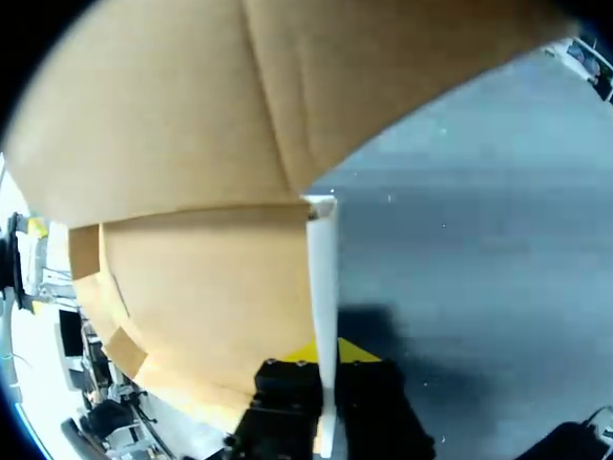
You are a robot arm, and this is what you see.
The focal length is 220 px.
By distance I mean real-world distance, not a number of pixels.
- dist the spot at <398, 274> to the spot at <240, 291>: 10.8 centimeters.
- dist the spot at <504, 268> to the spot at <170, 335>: 25.4 centimeters.
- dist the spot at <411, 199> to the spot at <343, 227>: 5.9 centimeters.
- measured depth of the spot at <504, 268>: 11.1 centimeters.
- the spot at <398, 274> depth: 14.6 centimeters.
